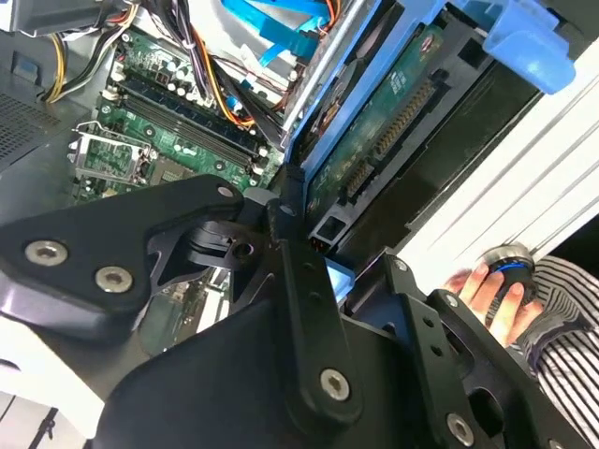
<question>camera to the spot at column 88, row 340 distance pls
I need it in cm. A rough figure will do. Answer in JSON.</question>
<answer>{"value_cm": 7}</answer>
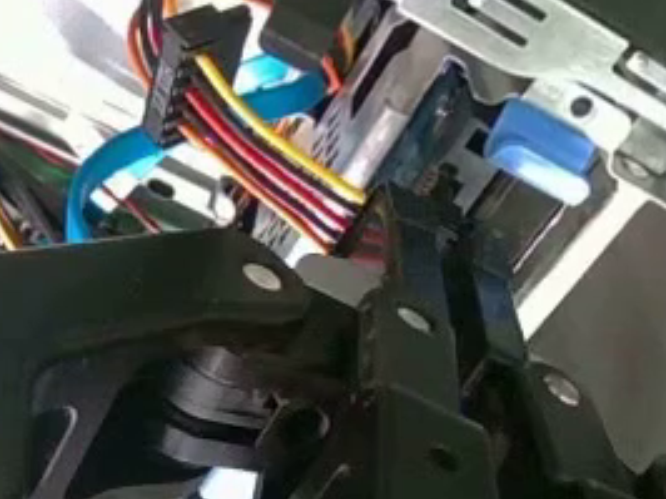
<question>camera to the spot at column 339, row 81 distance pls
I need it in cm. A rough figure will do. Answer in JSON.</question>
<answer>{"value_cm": 21}</answer>
